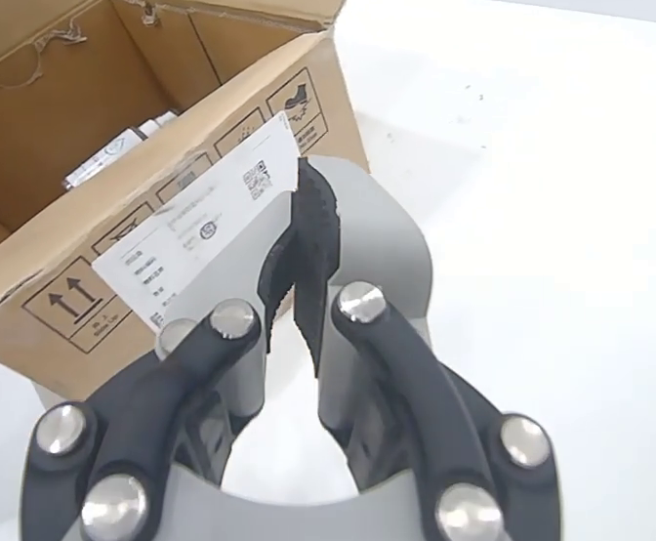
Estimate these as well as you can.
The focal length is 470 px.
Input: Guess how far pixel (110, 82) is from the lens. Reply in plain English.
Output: The depth is 0.445 metres.
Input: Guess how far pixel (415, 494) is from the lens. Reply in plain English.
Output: The depth is 0.068 metres.
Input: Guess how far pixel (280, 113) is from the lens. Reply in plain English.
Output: The depth is 0.246 metres.
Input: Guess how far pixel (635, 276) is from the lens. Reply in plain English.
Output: The depth is 0.292 metres.
